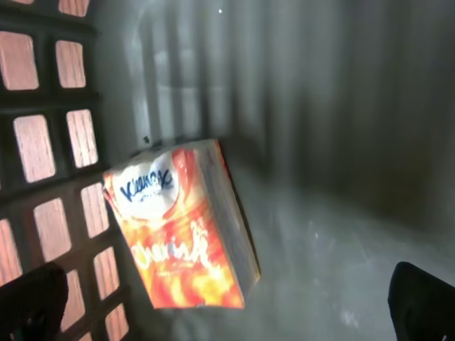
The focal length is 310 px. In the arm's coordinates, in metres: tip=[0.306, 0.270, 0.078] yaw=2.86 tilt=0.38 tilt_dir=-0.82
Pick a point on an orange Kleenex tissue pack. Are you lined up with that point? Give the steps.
Orange Kleenex tissue pack: at (184, 227)
Where the gripper would land: (261, 210)
Gap right in the picture ≈ -0.026 m
Gap up in the picture ≈ 0.001 m
Picture right, in the arm's axes = (cos(yaw), sin(yaw)) = (cos(2.86), sin(2.86)) = (-0.961, 0.278)
Picture up, in the arm's axes = (-sin(yaw), cos(yaw)) = (-0.278, -0.961)
Move = gap right · picture right + gap up · picture up = -0.026 · (-0.961, 0.278) + 0.001 · (-0.278, -0.961) = (0.025, -0.008) m
New position = tip + move = (0.306, 0.270) + (0.025, -0.008) = (0.331, 0.262) m
Length of the move = √(0.025² + (-0.008)²) = 0.026 m
Lined up (within 0.02 m)? 0.026 ≥ 0.02, so no
